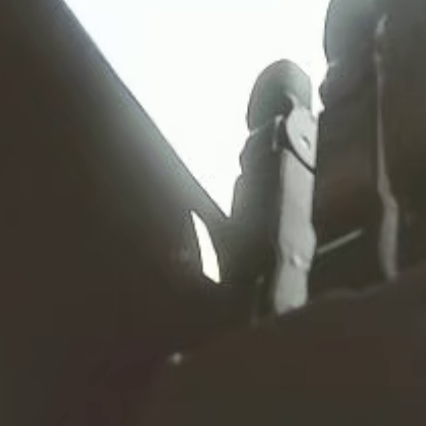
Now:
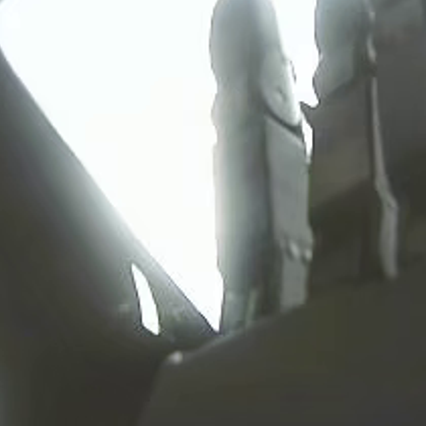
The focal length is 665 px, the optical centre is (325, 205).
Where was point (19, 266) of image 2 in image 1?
[75, 210]
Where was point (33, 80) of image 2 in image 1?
[83, 14]
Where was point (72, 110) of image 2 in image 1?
[124, 47]
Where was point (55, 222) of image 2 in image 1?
[111, 165]
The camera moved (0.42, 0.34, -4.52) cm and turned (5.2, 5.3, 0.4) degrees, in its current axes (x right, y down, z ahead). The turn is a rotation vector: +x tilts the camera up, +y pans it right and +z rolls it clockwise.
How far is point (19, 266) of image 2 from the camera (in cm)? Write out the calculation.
Same point in image 1: (75, 210)
Lens distortion: small
With the camera's turn undone = (75, 210) rotated by (-5.2, -5.3, -0.4) degrees = (1, 274)
Shift in x = 1 - 19 = -18 px
Pixels from centre = 1 - 325 = -324 px
Depth = (focal length * move right - pixels from centre * move ahead) / shift = (665 * 0.42 - (-324) * (-4.52)) / (-18) = (279.3 - 1464.48) / (-18) = -1185.18 / (-18) = 65.8 cm
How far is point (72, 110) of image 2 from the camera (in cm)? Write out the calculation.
Same point in image 1: (124, 47)
Lens distortion: small
With the camera's turn undone = (124, 47) rotated by (-5.2, -5.3, -0.4) degrees = (58, 107)
Shift in x = 58 - 72 = -14 px
Pixels from centre = 58 - 325 = -267 px
Depth = (focal length * move right - pixels from centre * move ahead) / shift = (665 * 0.42 - (-267) * (-4.52)) / (-14) = (279.3 - 1206.84) / (-14) = -927.54 / (-14) = 66.3 cm
